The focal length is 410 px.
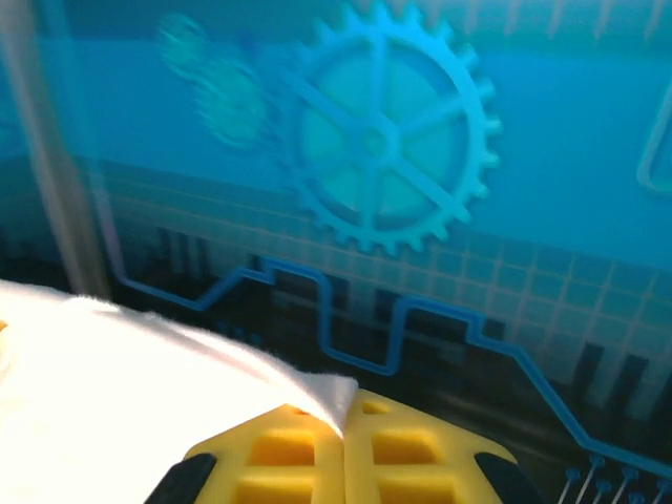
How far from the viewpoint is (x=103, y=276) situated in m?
0.866

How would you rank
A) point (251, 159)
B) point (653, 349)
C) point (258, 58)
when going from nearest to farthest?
1. point (653, 349)
2. point (258, 58)
3. point (251, 159)

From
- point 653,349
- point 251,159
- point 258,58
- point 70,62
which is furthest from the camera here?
point 70,62

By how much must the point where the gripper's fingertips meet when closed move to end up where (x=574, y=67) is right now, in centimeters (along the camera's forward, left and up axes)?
(28.3, -21.8, 20.9)

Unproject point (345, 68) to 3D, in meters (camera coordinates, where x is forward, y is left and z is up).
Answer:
(0.472, -0.010, 0.216)

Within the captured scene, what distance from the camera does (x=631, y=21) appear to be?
0.347 metres

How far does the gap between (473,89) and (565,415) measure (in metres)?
0.416

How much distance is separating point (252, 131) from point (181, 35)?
159 mm

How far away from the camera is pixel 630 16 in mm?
346

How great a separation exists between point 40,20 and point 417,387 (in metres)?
0.824

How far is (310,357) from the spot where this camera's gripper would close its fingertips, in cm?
61.0

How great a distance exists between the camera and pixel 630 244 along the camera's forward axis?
41.2 cm

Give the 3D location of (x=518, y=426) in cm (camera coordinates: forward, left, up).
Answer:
(55.9, -24.7, -23.4)

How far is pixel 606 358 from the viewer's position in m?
0.468

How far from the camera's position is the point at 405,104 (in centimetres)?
45.8

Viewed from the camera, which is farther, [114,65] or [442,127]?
[114,65]

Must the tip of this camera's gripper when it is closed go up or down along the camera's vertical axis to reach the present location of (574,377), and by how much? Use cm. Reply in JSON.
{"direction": "down", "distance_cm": 11.3}

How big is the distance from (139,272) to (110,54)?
0.390m

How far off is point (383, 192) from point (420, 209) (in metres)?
0.050

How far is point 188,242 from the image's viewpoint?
70.7 centimetres

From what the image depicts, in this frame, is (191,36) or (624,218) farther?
(191,36)

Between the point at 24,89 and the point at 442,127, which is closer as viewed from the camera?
the point at 442,127

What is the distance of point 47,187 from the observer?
753mm

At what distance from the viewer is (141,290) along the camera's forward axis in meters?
0.826

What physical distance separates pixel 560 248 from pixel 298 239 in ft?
1.106

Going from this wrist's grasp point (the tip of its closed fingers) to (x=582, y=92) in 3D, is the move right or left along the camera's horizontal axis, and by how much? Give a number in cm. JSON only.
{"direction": "right", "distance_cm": 22.8}

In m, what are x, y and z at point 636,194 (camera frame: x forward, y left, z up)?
(0.393, -0.289, 0.060)
